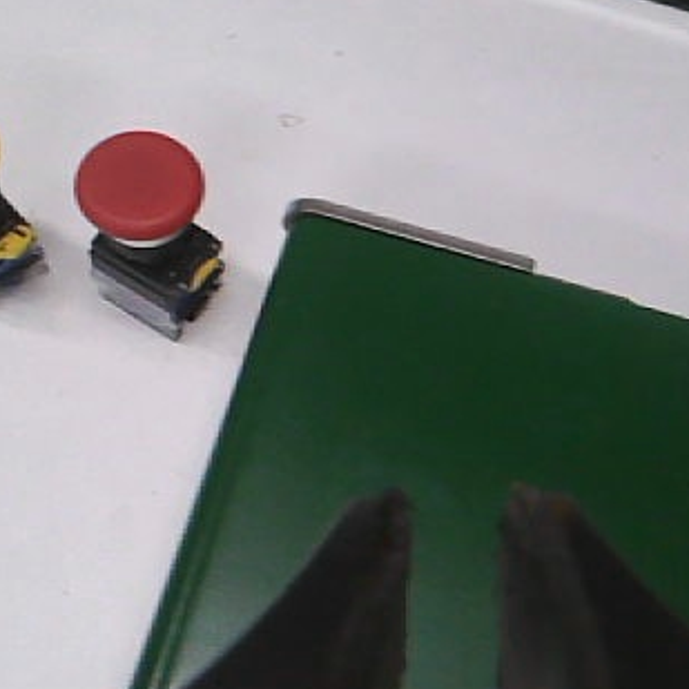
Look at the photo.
**the red button how wide
[1] 37 mm
[2] 23 mm**
[1]

